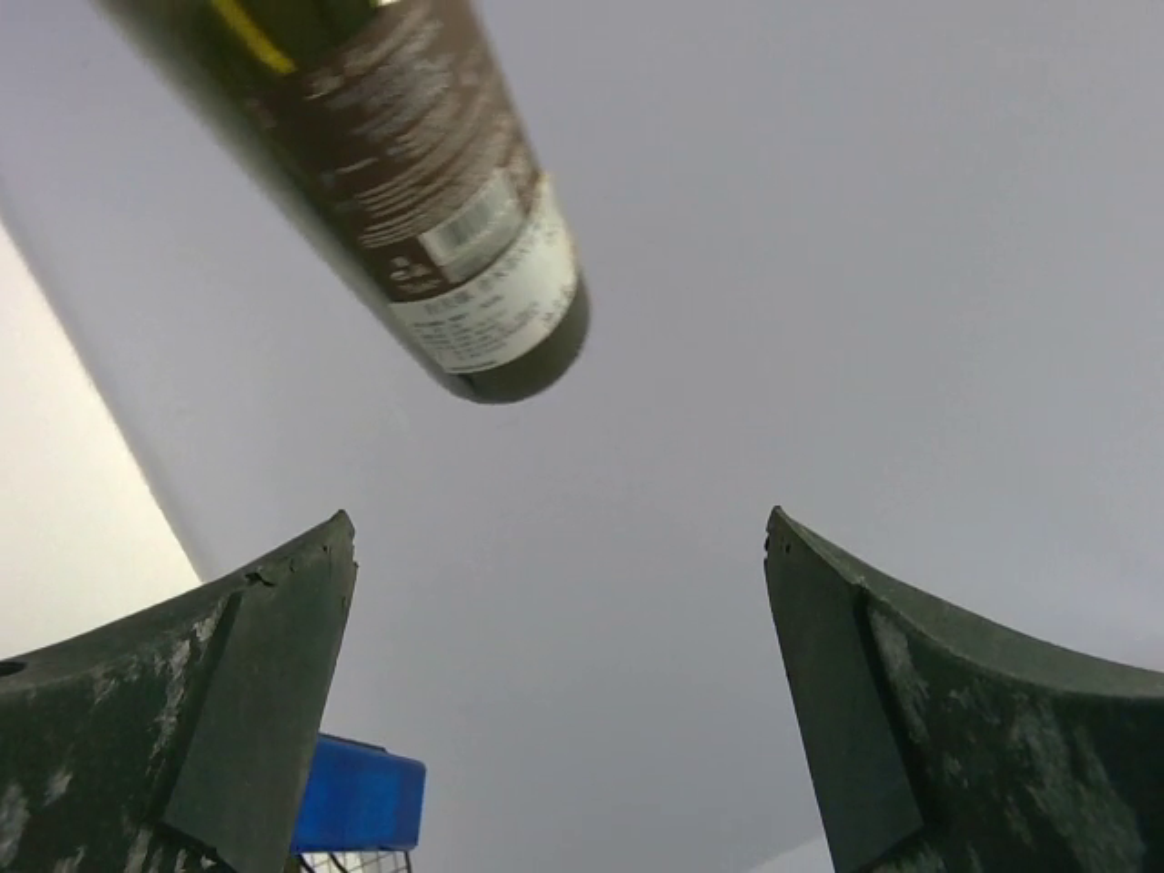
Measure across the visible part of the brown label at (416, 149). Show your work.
Physical span ≈ 5.7 cm
Edge pixels: (333, 210), (504, 87)
Apparent span = √((504 - 333)² + (210 - 87)²) = 211 px
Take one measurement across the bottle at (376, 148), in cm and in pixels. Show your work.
Physical span ≈ 6.8 cm
Edge pixels: (298, 218), (490, 48)
Apparent span = √((490 - 298)² + (218 - 48)²) = 256 px
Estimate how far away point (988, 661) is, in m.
0.07
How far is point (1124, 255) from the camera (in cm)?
66.6
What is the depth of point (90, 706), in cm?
7.1
